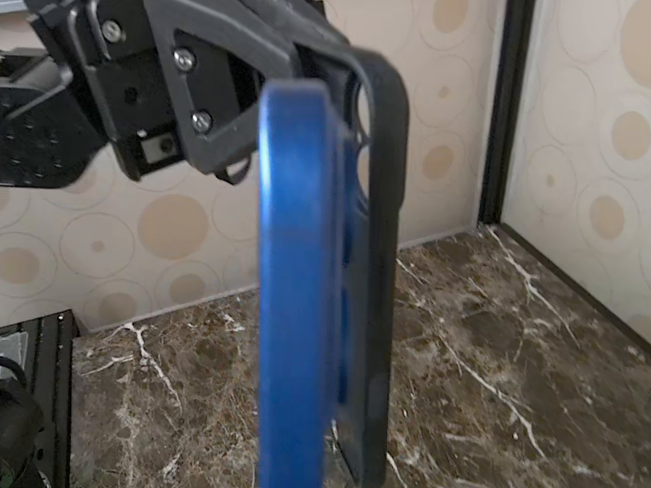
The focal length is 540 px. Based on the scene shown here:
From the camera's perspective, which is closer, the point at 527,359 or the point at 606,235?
the point at 527,359

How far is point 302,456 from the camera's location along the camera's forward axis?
0.061 metres

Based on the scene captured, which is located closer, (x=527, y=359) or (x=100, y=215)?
(x=527, y=359)

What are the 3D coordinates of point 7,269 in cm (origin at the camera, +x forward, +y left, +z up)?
(73.1, 45.1, -3.5)

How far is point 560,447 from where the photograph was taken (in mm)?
592

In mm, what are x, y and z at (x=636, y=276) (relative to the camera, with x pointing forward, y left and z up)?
(745, -411, -43)

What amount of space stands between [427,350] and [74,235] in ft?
1.677

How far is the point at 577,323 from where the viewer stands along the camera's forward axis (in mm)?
742

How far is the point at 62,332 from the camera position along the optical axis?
754 millimetres

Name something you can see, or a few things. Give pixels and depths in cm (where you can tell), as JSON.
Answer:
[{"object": "case", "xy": [378, 287]}, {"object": "phone", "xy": [292, 328], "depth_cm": 5.8}]

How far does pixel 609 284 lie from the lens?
789 millimetres

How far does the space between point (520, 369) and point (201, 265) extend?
480 mm

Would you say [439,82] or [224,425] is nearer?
[224,425]

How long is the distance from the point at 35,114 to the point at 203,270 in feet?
1.953

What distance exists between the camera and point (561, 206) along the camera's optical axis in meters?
0.849

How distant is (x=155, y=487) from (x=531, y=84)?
74.8 cm

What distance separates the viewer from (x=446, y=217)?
0.984 metres

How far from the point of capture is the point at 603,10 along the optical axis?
71.3 cm
